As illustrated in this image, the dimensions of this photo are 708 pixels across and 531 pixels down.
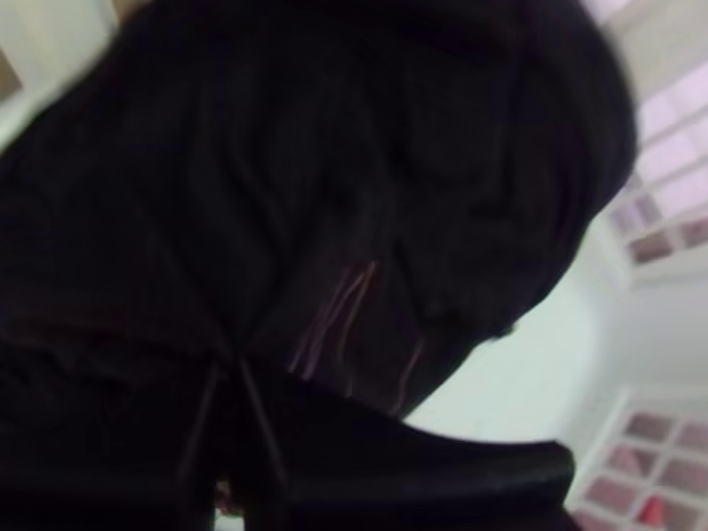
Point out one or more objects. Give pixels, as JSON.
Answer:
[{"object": "black garment", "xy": [373, 106]}]

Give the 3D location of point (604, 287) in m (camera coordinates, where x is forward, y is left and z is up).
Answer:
(0.267, -0.153, -0.014)

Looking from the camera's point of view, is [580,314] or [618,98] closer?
[618,98]

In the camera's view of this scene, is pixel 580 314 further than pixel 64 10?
Yes

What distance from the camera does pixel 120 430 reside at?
0.178ft

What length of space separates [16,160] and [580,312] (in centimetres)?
30.0

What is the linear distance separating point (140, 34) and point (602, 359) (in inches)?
12.06

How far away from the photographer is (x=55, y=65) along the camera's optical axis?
16.0 centimetres

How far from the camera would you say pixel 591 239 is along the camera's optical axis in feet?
0.842

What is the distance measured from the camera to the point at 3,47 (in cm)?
13.0

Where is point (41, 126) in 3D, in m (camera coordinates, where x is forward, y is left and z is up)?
(0.162, 0.124, 0.057)

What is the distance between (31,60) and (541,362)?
0.289 m

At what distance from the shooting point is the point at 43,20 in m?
0.136

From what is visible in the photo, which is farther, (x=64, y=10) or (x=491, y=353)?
(x=491, y=353)

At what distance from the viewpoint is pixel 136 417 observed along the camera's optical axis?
0.061 metres

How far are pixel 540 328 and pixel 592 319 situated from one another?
4.4 centimetres

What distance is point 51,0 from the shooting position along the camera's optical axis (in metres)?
0.132

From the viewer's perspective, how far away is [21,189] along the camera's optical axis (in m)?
0.155
